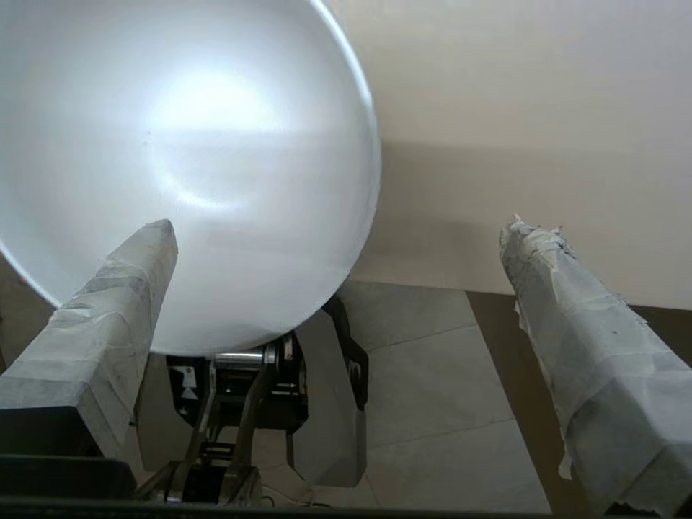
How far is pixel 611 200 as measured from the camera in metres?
0.176

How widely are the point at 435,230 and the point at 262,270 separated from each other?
0.233ft

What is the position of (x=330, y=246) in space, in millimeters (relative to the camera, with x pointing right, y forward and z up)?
(-5, 134, 4)

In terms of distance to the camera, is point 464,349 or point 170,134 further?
point 464,349

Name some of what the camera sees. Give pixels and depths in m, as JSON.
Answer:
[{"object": "dish", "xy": [166, 166], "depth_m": 0.161}]

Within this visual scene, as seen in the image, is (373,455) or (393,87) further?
(373,455)

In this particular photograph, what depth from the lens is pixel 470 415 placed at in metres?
1.389

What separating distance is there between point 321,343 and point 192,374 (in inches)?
13.83

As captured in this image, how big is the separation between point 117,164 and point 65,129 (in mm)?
19

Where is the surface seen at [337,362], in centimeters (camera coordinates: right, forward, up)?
(-2.0, 102.4, -22.8)

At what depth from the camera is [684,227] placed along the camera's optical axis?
17.8cm

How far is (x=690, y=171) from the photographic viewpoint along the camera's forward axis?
17.1cm

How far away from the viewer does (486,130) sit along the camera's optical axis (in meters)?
0.167

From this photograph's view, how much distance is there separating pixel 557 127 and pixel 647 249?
0.059 metres

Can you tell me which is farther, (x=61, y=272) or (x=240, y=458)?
(x=240, y=458)

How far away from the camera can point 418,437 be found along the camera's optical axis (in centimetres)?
143.1

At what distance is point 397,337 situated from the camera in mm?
1296

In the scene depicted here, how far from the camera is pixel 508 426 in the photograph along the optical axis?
1.399 metres
